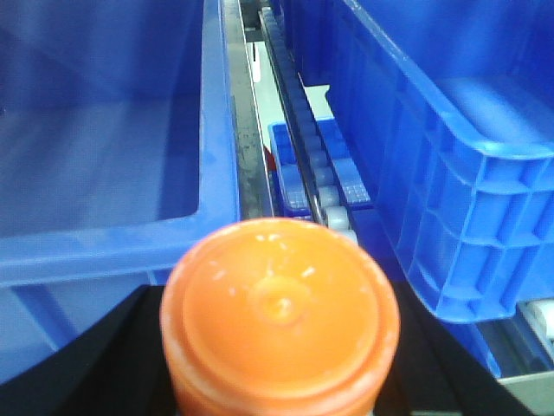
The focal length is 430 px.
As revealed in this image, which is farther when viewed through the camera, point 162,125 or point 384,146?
point 162,125

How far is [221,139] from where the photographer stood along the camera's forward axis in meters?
0.240

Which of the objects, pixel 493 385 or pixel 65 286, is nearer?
pixel 493 385

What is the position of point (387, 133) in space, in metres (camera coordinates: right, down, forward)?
(0.111, -0.050, 0.386)

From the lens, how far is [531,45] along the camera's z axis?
2.007 ft

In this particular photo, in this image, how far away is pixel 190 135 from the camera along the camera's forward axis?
21.93 inches

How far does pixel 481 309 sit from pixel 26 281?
308mm

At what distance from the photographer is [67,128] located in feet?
1.927

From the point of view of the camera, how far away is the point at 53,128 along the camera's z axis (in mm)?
589

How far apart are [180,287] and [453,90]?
25.27 inches

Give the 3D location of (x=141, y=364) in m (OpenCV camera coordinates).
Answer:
(-0.023, 0.033, 0.081)

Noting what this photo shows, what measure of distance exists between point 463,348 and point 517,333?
34.2 centimetres

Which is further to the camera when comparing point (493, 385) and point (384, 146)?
point (384, 146)

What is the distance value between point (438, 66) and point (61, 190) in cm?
53.9

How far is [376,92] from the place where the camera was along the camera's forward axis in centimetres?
39.8

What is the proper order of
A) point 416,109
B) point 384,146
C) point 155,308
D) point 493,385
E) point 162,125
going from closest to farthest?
point 493,385
point 155,308
point 416,109
point 384,146
point 162,125

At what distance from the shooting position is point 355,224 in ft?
1.439

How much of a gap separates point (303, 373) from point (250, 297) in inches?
0.67

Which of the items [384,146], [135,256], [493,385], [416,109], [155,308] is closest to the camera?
[493,385]

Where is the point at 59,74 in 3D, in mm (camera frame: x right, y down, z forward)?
(-282, -158, 594)

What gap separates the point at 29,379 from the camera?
69 millimetres

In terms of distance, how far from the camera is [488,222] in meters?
0.278

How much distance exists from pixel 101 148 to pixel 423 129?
1.327 ft
